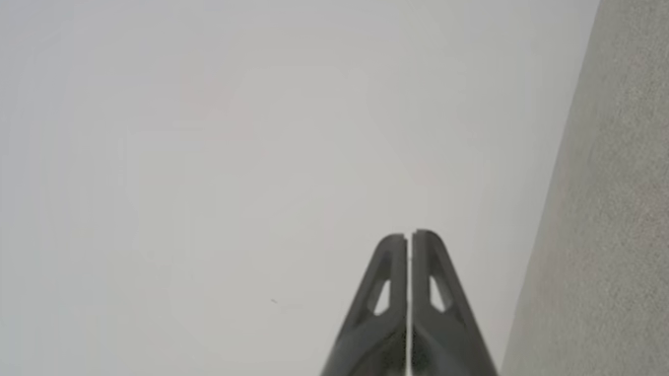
Estimate the distance from the camera to the surface at (x=587, y=264).
33.4 centimetres.
Please report the distance between the lens and the surface at (x=610, y=346).
29.0 centimetres.
What distance separates the surface at (x=665, y=52) from the camera?
23.7 centimetres.
What is the depth value of the surface at (x=603, y=71)?
32.3 centimetres.
What distance separates the surface at (x=615, y=110) from the camera?
29.5 centimetres.
How far into the scene is the surface at (x=594, y=277), counting from the camera?
31.8 centimetres.
